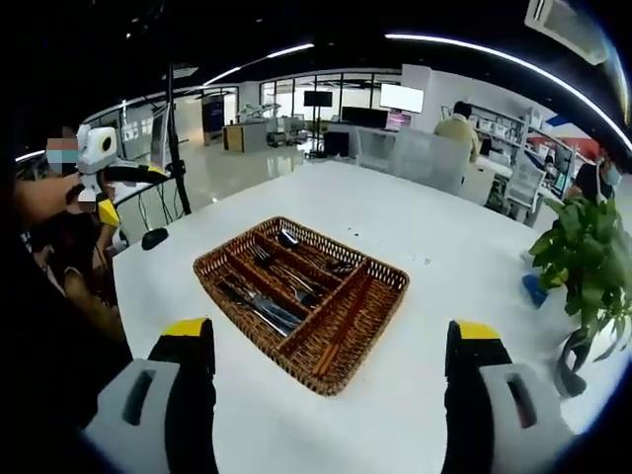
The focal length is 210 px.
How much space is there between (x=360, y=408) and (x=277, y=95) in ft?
23.31

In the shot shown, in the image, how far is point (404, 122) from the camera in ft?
8.63

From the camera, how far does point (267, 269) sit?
42.0 cm

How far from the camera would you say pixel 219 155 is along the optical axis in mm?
4576

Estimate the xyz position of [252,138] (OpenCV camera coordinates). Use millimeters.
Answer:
(-1877, -2291, 4599)

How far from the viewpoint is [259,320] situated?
318 mm

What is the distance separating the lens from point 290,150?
5013 mm

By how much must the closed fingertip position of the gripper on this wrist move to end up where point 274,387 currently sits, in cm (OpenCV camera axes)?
(-8.5, 16.1, 9.3)

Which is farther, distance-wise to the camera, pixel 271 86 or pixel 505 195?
pixel 271 86

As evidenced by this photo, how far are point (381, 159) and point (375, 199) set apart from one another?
125.6 cm

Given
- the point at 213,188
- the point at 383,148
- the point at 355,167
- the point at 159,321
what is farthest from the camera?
the point at 213,188

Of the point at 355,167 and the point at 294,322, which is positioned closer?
the point at 294,322

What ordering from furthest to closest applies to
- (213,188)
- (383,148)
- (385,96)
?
(213,188)
(385,96)
(383,148)

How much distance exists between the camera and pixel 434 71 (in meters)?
3.48

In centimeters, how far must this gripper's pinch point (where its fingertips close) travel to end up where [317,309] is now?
18.3

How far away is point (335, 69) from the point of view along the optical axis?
4.75 m

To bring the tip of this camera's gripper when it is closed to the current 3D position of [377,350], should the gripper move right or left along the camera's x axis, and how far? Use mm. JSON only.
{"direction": "right", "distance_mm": 68}

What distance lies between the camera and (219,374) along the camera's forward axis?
0.716 feet

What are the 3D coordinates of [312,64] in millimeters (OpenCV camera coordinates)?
(-434, -4728, 4546)

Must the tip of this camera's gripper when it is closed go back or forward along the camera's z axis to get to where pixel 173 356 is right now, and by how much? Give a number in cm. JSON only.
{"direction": "back", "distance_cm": 6.9}

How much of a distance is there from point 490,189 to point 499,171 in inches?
12.65

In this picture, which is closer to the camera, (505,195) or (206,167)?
(505,195)

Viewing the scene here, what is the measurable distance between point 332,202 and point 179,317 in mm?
571

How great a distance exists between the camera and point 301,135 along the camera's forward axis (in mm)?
5581

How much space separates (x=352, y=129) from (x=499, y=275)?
4464mm

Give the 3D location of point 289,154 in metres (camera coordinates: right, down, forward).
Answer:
(-0.899, -1.809, 4.671)

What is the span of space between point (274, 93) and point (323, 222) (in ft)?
22.04
